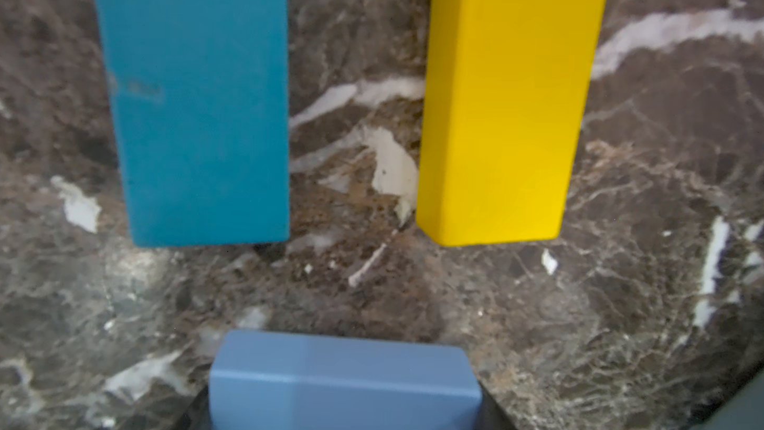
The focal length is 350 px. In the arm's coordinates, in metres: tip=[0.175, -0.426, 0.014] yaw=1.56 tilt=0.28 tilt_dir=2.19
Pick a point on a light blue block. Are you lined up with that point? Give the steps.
Light blue block: pixel (338, 400)
Going straight down, the gripper lands at: (340, 400)
Error right in the image ≈ -0.003 m
Error up in the image ≈ 0.013 m
Image right, in the arm's axes = (cos(yaw), sin(yaw)) = (cos(1.56), sin(1.56)) = (0.011, 1.000)
Image up, in the arm's axes = (-sin(yaw), cos(yaw)) = (-1.000, 0.011)
Move = error right × image right + error up × image up = -0.003 × (0.011, 1.000) + 0.013 × (-1.000, 0.011) = (-0.013, -0.003) m
Goal = tip + move = (0.175, -0.426) + (-0.013, -0.003) = (0.162, -0.429) m
Length of the move = √((-0.013)² + (-0.003)²) = 0.013 m
Lined up (within 0.02 m)? 0.013 < 0.02, so yes
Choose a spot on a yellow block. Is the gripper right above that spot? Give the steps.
Yellow block: pixel (511, 72)
Going straight down, the gripper lands at: (340, 400)
Error right in the image ≈ 0.032 m
Error up in the image ≈ 0.078 m
Image right, in the arm's axes = (cos(yaw), sin(yaw)) = (cos(1.56), sin(1.56)) = (0.011, 1.000)
Image up, in the arm's axes = (-sin(yaw), cos(yaw)) = (-1.000, 0.011)
Move = error right × image right + error up × image up = 0.032 × (0.011, 1.000) + 0.078 × (-1.000, 0.011) = (-0.078, 0.033) m
Goal = tip + move = (0.175, -0.426) + (-0.078, 0.033) = (0.097, -0.393) m
Length of the move = √((-0.078)² + 0.033²) = 0.085 m
Lined up (within 0.02 m)? 0.085 ≥ 0.02, so no
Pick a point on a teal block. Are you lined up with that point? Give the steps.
Teal block: pixel (197, 66)
Going straight down, the gripper lands at: (340, 400)
Error right in the image ≈ -0.027 m
Error up in the image ≈ 0.079 m
Image right, in the arm's axes = (cos(yaw), sin(yaw)) = (cos(1.56), sin(1.56)) = (0.011, 1.000)
Image up, in the arm's axes = (-sin(yaw), cos(yaw)) = (-1.000, 0.011)
Move = error right × image right + error up × image up = -0.027 × (0.011, 1.000) + 0.079 × (-1.000, 0.011) = (-0.079, -0.026) m
Goal = tip + move = (0.175, -0.426) + (-0.079, -0.026) = (0.096, -0.452) m
Length of the move = √((-0.079)² + (-0.026)²) = 0.083 m
Lined up (within 0.02 m)? 0.083 ≥ 0.02, so no
